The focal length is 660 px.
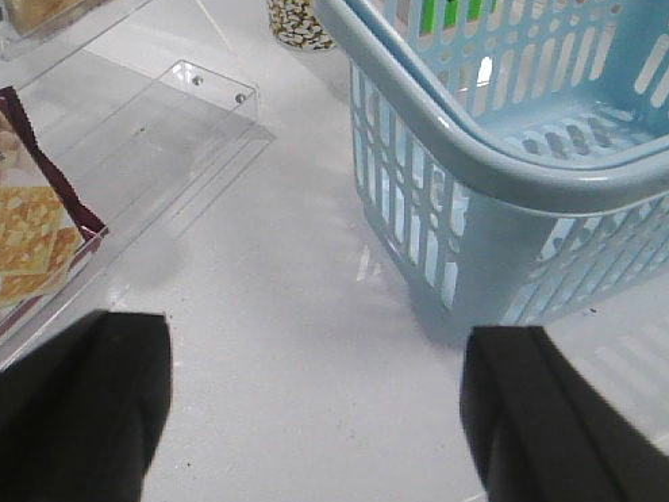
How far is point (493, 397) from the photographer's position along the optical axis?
0.319ft

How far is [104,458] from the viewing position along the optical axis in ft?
0.26

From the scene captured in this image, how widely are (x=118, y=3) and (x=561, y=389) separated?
458 millimetres

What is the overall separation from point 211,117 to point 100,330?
471mm

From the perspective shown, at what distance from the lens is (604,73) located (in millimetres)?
546

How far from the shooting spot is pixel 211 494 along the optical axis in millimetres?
363

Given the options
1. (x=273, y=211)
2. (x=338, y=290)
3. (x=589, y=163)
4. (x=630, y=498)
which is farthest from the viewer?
(x=273, y=211)

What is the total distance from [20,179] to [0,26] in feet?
0.36

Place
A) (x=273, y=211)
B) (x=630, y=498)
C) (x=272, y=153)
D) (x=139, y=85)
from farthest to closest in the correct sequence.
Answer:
(x=139, y=85) → (x=272, y=153) → (x=273, y=211) → (x=630, y=498)

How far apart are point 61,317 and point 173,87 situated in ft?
0.80

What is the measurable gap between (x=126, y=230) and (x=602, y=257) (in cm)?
31.5

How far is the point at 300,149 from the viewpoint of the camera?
1.746ft

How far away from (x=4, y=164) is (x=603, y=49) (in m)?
0.45

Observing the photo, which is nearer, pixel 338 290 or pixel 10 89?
pixel 10 89

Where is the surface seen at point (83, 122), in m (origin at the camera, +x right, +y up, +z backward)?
(-0.209, 0.107, -0.546)

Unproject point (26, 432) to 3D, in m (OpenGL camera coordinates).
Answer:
(-0.036, -0.021, -0.080)

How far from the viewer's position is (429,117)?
281 mm

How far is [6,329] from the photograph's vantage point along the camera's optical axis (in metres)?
0.40

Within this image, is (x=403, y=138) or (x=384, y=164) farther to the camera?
(x=384, y=164)

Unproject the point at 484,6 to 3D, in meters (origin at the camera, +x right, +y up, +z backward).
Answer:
(0.102, 0.166, -0.445)

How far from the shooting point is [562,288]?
38.5 cm

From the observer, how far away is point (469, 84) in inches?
19.28

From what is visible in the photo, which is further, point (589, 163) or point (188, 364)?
point (188, 364)
